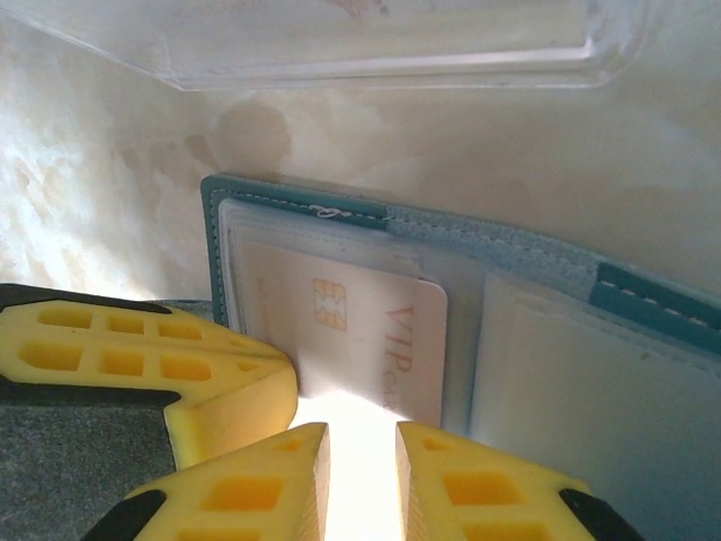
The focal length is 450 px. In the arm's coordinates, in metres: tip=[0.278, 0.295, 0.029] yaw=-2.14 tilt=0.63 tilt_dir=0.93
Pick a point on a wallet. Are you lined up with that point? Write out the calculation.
Wallet: at (524, 343)
Spot straight below the gripper: (389, 416)
Offset right in the picture ~ 0.025 m
Offset up in the picture ~ 0.026 m
Picture right, in the arm's axes = (cos(yaw), sin(yaw)) = (cos(-2.14), sin(-2.14)) = (-0.539, -0.842)
Picture up, in the arm's axes = (-sin(yaw), cos(yaw)) = (0.842, -0.539)
Move = offset right * picture right + offset up * picture up = 0.025 * (-0.539, -0.842) + 0.026 * (0.842, -0.539) = (0.008, -0.035) m
Target = tip + move = (0.278, 0.295) + (0.008, -0.035) = (0.286, 0.260) m
Distance to move = sqrt(0.008**2 + (-0.035)**2) = 0.036 m
Lined up (within 0.02 m)? 0.036 >= 0.02, so no
